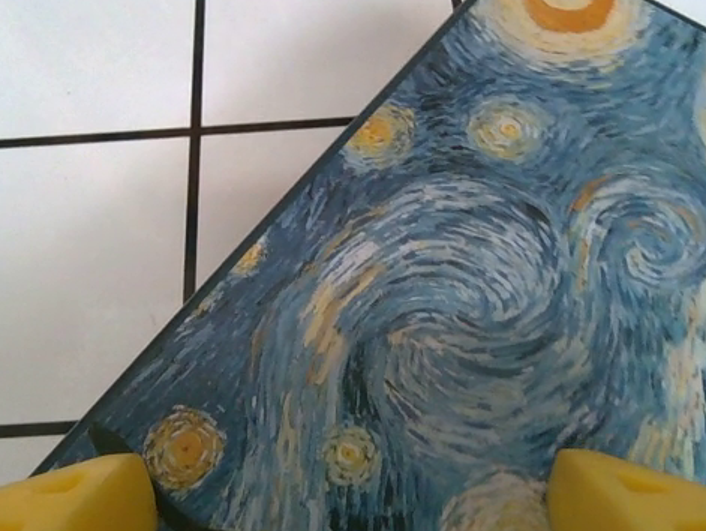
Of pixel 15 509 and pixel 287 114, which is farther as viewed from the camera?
pixel 287 114

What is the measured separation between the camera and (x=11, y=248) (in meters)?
0.184

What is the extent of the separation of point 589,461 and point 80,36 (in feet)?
0.711

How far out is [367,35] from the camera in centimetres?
21.3

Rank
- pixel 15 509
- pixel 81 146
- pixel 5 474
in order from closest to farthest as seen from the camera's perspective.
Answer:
1. pixel 15 509
2. pixel 5 474
3. pixel 81 146

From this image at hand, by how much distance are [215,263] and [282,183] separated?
0.111 ft

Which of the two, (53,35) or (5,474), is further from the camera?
(53,35)

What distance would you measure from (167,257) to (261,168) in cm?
4.2

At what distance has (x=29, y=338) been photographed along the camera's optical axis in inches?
6.83

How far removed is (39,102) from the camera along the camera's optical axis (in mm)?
204

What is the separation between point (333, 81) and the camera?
0.676 ft

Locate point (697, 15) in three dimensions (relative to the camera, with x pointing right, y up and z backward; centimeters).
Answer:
(12.4, 9.0, -21.6)

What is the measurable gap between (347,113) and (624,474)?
149 mm

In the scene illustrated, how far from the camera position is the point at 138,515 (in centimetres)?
9.2

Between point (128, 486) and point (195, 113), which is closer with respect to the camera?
point (128, 486)

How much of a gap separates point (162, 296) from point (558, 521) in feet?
0.421

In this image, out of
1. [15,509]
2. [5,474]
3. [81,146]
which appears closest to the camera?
[15,509]

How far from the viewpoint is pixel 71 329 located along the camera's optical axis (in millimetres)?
175

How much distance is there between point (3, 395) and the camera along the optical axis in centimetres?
16.7

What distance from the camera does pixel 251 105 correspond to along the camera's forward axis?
0.203 m

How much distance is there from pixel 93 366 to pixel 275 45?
125 mm

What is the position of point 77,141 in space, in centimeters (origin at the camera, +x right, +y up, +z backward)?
(-9.4, 4.2, -19.8)

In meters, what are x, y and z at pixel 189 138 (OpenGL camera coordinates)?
(-0.055, 0.043, -0.198)
